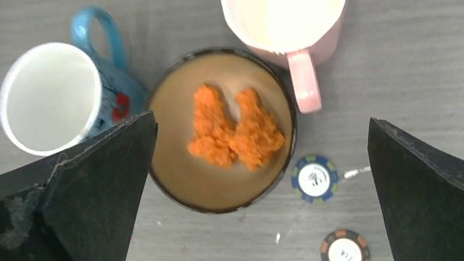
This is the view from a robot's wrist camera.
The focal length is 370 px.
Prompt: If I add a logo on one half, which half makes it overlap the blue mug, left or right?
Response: left

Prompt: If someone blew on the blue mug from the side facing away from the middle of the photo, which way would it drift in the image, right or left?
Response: right

